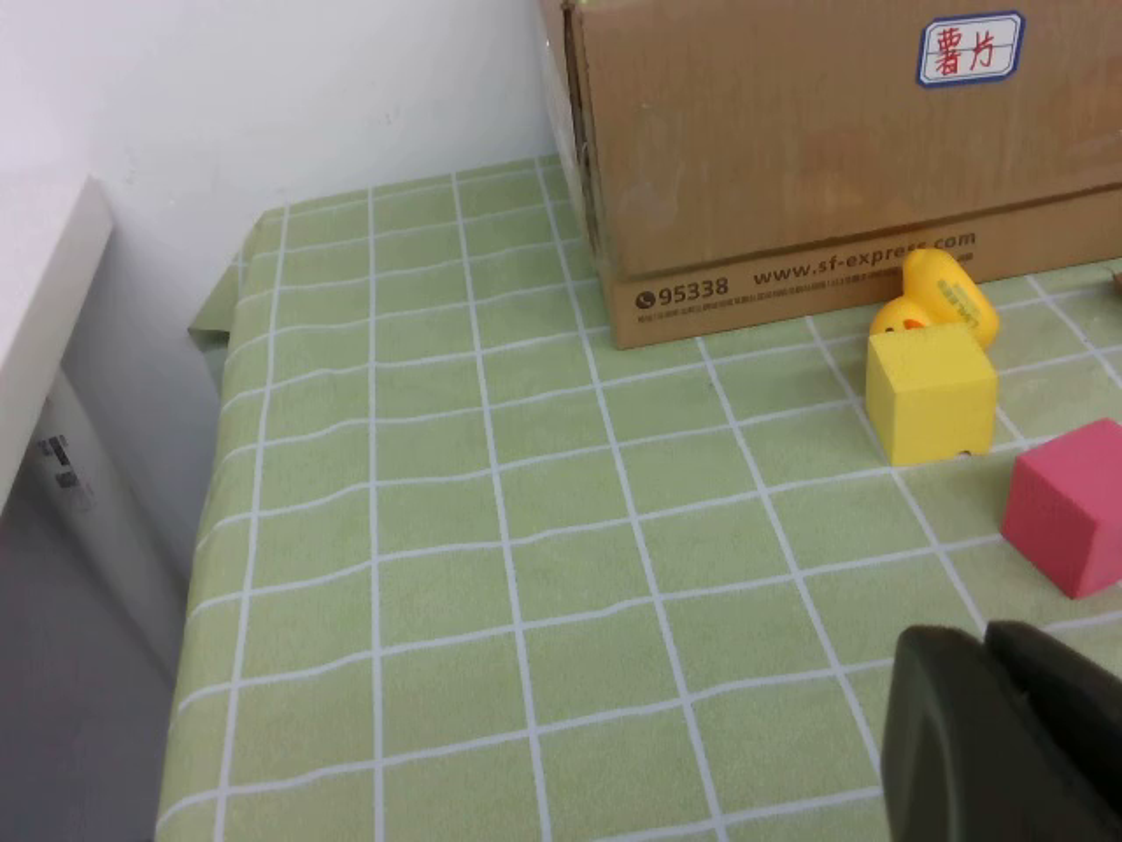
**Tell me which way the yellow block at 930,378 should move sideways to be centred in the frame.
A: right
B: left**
B

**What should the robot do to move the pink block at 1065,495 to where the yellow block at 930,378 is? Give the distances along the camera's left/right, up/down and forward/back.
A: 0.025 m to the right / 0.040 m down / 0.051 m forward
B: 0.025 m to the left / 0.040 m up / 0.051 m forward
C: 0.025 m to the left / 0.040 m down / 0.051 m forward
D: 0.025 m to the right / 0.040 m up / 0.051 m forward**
B

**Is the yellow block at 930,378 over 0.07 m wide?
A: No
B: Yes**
A

